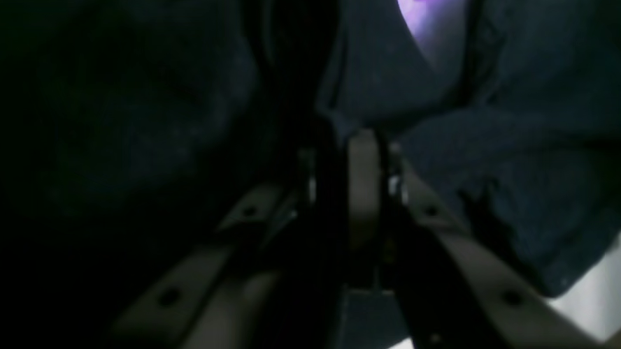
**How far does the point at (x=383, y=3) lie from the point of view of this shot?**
The camera is 6.4 inches from the point at (x=383, y=3).

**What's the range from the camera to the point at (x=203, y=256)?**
3.0 inches or so.

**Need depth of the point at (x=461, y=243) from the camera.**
Approximately 2.9 inches.

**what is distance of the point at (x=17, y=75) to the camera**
4.4 inches.

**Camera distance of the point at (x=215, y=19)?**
It's roughly 4.7 inches from the lens.

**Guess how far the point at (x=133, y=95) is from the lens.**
4.7 inches or so.

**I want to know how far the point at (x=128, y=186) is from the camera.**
Close to 4.6 inches.

